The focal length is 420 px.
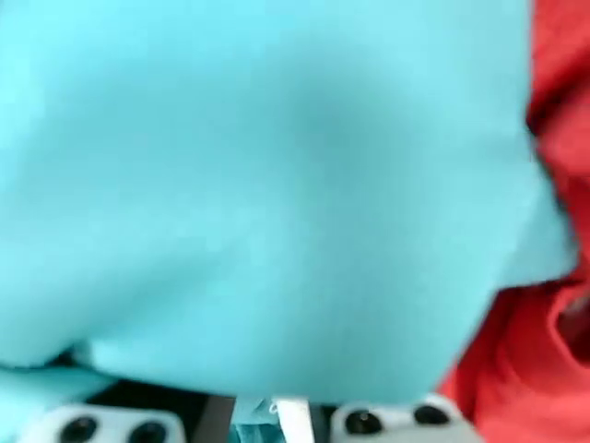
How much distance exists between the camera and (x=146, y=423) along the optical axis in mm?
70

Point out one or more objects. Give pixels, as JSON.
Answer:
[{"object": "red shirt", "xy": [554, 351]}, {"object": "teal shirt", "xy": [259, 185]}]
